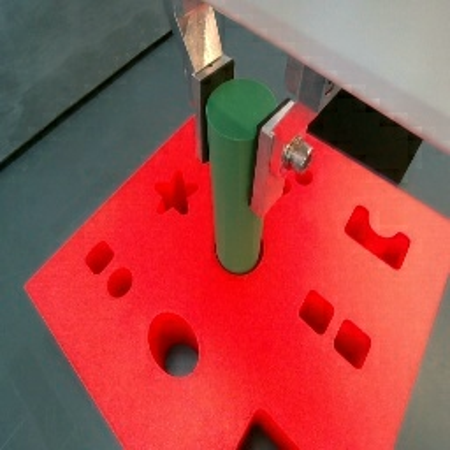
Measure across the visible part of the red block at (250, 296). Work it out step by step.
True size ≈ 26.3 cm
Edge pixels: (44, 267), (432, 323)
Size in the image = √((432 - 44)² + (323 - 267)²) = 392 px
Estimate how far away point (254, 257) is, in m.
0.182
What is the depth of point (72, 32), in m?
0.355
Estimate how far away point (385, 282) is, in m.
0.182
